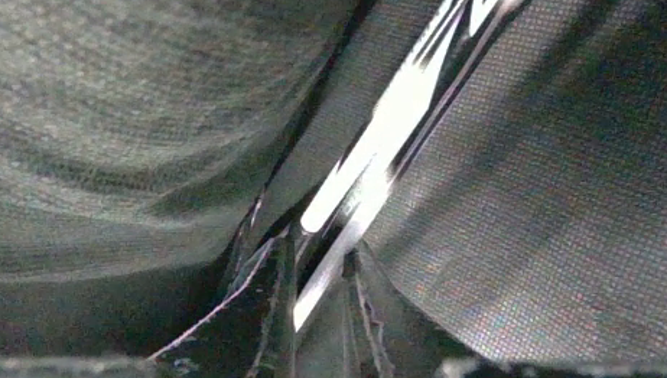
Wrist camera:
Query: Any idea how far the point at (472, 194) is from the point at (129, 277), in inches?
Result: about 4.1 in
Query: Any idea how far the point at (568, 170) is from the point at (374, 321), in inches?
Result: about 4.0 in
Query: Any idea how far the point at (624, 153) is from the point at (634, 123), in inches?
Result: about 0.3 in
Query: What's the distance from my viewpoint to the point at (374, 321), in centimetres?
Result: about 9.4 cm
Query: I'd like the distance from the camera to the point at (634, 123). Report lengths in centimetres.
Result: about 16.0 cm
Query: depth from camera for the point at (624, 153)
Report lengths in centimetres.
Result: about 16.3 cm
